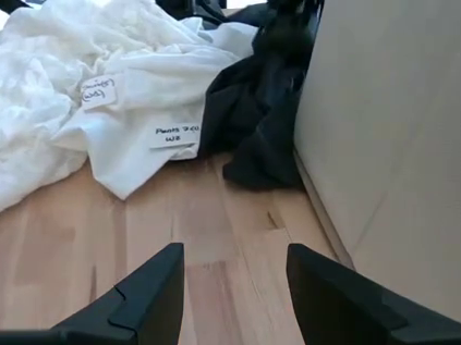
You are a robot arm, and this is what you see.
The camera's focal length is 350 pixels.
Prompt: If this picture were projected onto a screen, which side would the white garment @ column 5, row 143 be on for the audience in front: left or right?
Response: left

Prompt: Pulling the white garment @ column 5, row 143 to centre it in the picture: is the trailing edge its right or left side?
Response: left

